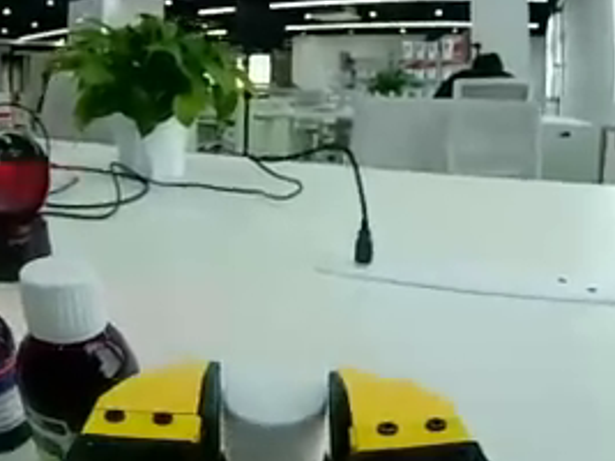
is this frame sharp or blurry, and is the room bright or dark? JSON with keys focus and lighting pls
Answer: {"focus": "blurry", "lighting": "bright"}
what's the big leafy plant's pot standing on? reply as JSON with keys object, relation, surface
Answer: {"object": "plant pot", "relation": "on", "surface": "white table"}
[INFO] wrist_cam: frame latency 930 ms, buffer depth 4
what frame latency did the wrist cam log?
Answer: The wrist cam logged a frame latency of 930 ms.
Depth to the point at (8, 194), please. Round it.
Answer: 15 in
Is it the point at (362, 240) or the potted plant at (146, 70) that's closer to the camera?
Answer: The point at (362, 240)
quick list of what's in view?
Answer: There's a leafy potted plant, a black cable, dark bottles, a round container with red contents, a white table, yellow and black gripper fingers, and an office behind.
